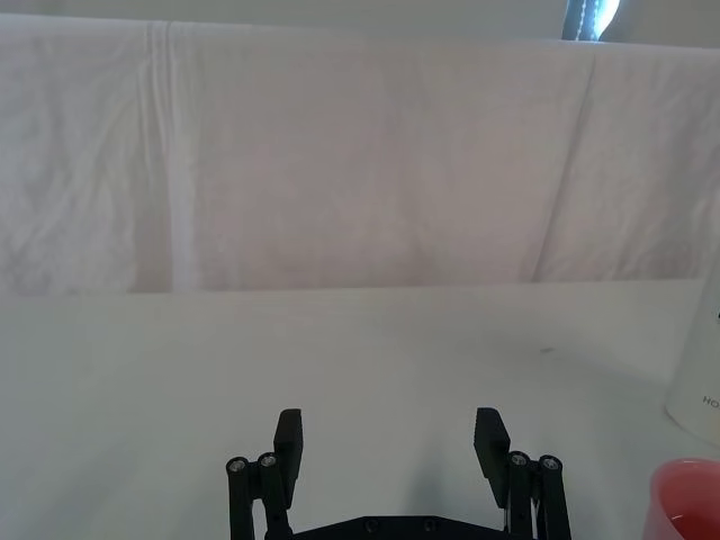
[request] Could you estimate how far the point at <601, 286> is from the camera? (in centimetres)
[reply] About 61 cm
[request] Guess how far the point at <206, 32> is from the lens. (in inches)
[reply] About 19 in
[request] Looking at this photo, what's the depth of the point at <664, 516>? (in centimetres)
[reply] About 21 cm
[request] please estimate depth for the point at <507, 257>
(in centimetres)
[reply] About 66 cm
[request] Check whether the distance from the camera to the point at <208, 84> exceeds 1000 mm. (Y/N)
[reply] N
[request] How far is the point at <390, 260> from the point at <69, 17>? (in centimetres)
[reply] About 46 cm
